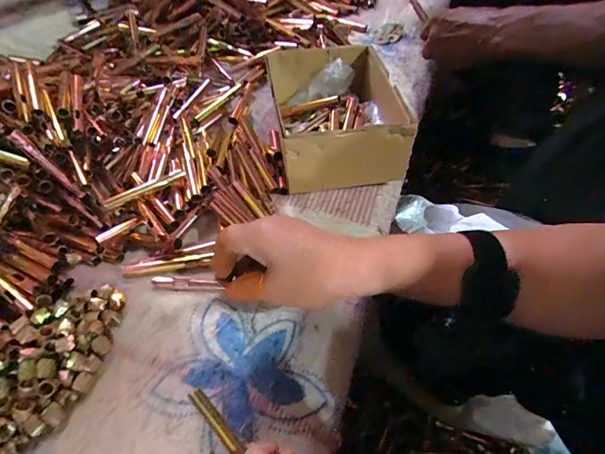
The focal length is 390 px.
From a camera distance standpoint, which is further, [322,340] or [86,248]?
[86,248]

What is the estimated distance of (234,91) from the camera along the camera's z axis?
0.512 metres

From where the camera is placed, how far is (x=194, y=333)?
0.304 meters

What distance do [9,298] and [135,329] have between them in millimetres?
105

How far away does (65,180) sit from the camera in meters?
0.394

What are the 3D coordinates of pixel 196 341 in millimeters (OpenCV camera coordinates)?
(-82, 88, 299)

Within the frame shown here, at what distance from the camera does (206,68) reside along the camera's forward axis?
22.18 inches

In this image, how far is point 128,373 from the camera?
0.287m

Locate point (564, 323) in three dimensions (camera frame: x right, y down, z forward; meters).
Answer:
(0.190, 0.070, 0.282)

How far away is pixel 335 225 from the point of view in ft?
1.282

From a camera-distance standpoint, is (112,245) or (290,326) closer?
(290,326)

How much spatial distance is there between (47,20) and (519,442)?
102.3 centimetres

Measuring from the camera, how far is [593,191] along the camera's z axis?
0.462 meters

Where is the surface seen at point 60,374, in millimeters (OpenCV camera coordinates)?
(-175, 107, 282)

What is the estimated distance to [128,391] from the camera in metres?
0.278

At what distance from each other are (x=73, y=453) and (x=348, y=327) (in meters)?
0.211

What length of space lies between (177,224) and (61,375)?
0.159 m

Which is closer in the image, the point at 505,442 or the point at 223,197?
the point at 223,197

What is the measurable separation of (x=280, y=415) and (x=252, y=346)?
0.174ft

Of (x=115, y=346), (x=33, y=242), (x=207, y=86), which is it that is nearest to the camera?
(x=115, y=346)

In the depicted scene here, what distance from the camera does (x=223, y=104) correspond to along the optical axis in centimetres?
50.4

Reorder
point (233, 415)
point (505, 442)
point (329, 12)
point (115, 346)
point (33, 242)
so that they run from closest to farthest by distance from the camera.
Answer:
point (233, 415)
point (115, 346)
point (33, 242)
point (505, 442)
point (329, 12)

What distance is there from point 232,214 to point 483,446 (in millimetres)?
581
